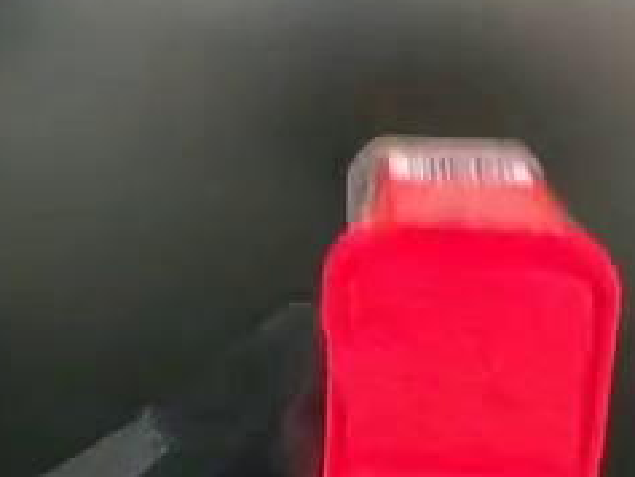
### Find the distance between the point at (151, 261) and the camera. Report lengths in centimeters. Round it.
Approximately 23 cm.

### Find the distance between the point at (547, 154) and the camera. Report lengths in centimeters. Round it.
Approximately 21 cm.

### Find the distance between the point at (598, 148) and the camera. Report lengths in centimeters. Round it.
Approximately 21 cm.

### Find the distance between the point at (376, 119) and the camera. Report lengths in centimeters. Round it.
Approximately 21 cm.

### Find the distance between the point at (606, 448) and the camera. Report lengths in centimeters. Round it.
Approximately 23 cm.

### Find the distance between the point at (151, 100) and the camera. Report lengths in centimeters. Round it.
Approximately 22 cm.

